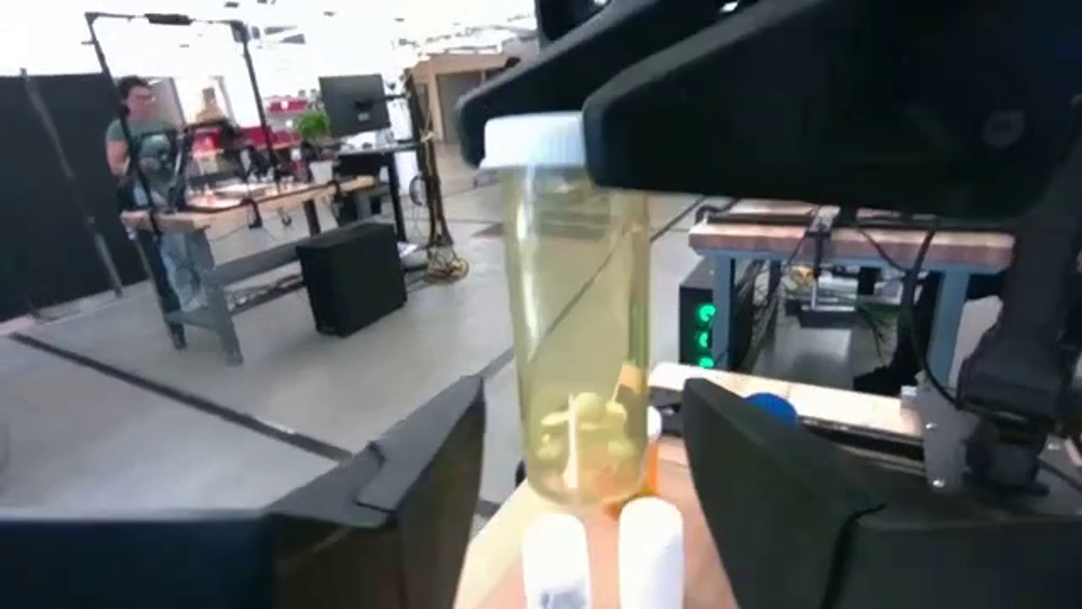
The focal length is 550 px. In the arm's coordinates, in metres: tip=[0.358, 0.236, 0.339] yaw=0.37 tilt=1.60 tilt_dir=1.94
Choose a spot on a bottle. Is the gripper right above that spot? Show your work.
Bottle: pixel (577, 225)
Where the gripper would land: (595, 404)
Offset right in the image ≈ -0.001 m
Offset up in the image ≈ -0.017 m (measured in the arm's xy plane; from this camera angle, the point appears above the landing spot)
Image right, in the arm's axes = (cos(yaw), sin(yaw)) = (cos(0.37), sin(0.37)) = (0.932, 0.362)
Image up, in the arm's axes = (-sin(yaw), cos(yaw)) = (-0.362, 0.932)
Move = offset right × image right + offset up × image up = -0.001 × (0.932, 0.362) + (-0.017) × (-0.362, 0.932) = (0.005, -0.016) m
Goal = tip + move = (0.358, 0.236) + (0.005, -0.016) = (0.363, 0.220) m
Length of the move = √(0.005² + (-0.016)²) = 0.017 m
Lined up (within 0.02 m)? 0.017 < 0.02, so yes
